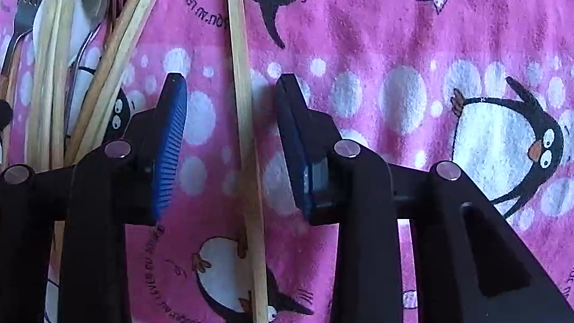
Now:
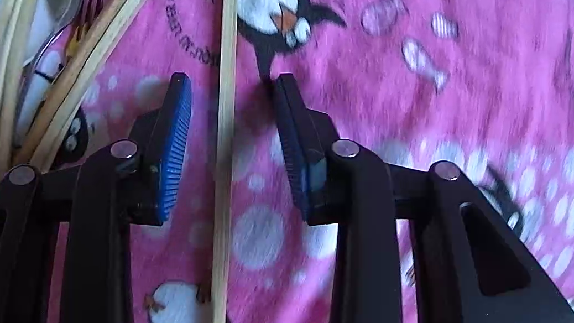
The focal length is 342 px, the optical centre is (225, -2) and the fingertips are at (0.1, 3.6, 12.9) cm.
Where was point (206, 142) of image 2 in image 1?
[228, 96]
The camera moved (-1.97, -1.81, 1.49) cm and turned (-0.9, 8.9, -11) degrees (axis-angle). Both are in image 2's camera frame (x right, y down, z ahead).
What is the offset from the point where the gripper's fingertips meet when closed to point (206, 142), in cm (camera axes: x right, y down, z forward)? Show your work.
Same point in image 1: (228, 96)
Lens distortion: too large to triangulate
Estimated depth ≈ 11.9 cm
Right of the camera ≈ -0.7 cm
Down from the camera ≈ 5.3 cm
From the fingertips = (right, down, depth) − fingertips = (-0.7, 5.3, 11.9) − (0.1, 3.6, 12.9) = (-0.8, 1.7, -1.0) cm
Would closing now pinch that exact spot? maybe
